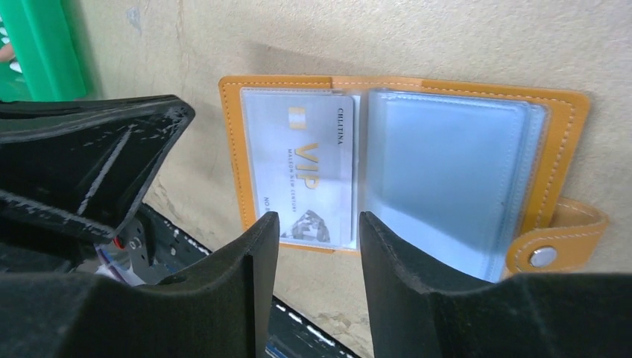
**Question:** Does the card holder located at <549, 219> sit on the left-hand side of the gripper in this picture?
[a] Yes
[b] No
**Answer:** b

